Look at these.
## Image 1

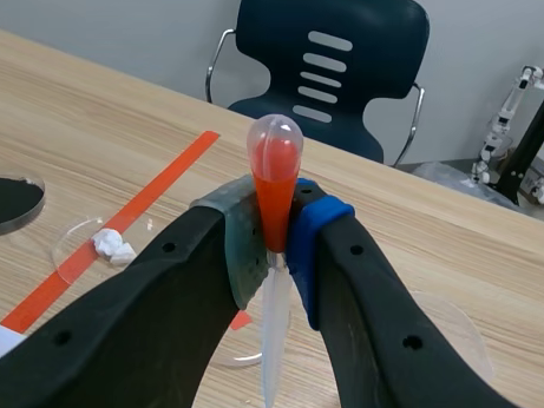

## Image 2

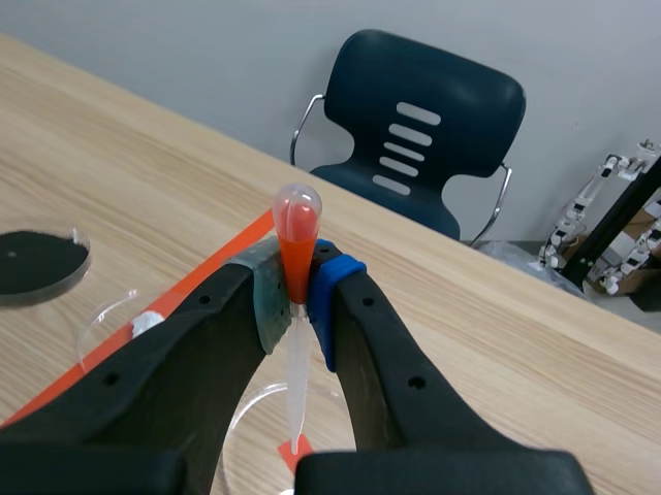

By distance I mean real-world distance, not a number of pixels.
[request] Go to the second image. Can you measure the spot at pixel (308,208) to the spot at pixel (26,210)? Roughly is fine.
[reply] 15 inches
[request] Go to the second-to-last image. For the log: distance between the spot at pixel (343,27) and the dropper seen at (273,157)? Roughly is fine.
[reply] 42 inches
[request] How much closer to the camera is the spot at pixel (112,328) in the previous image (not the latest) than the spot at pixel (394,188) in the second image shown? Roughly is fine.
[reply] 41 inches
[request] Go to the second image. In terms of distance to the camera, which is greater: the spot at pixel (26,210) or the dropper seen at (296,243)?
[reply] the spot at pixel (26,210)
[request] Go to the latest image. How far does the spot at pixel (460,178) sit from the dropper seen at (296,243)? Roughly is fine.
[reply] 56 inches
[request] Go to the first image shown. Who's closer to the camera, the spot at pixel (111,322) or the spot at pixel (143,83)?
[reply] the spot at pixel (111,322)
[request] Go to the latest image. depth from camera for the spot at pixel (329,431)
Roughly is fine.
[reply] 10 inches
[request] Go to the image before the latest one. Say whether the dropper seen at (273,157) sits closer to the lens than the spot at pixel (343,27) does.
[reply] yep
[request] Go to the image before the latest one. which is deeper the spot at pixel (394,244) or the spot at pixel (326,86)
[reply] the spot at pixel (326,86)
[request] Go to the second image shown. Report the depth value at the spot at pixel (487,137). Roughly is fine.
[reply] 36 inches
